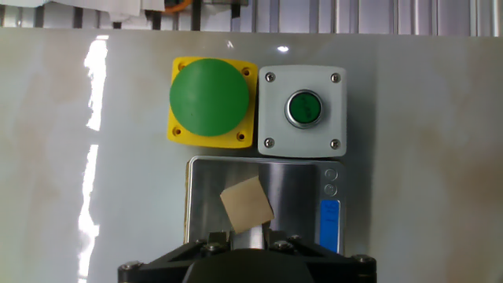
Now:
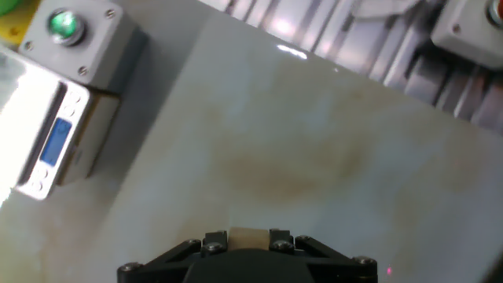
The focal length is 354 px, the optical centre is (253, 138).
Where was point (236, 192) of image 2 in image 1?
[485, 204]
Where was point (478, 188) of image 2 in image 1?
out of view
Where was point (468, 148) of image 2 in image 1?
out of view
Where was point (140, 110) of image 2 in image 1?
[353, 164]
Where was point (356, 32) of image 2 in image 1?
out of view
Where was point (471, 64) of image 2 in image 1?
out of view
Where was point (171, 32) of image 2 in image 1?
[350, 75]
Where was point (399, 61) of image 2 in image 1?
out of view
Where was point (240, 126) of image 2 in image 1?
[460, 137]
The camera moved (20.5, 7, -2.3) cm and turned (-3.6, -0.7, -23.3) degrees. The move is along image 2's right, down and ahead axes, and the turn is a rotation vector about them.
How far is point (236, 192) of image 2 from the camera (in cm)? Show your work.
Match in image 1: (485, 204)
Lens distortion: small
Corrected for the turn = (485, 204) rotated by (3.6, 0.7, 23.3) degrees = (447, 268)
Disparity in x = 447 - 236 = 211 px
Pixels from centre = 447 - 253 = 194 px
Depth = (focal length * move right - pixels from centre * move ahead) / disparity = (354 * 20.5 - 194 * (-2.3)) / 211 = (7257 - (-446.2)) / 211 = 7703.2 / 211 = 36.5 cm
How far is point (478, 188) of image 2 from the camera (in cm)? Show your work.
Match in image 1: out of view, so can't triangulate
Depth by eye ≈ 36.2 cm
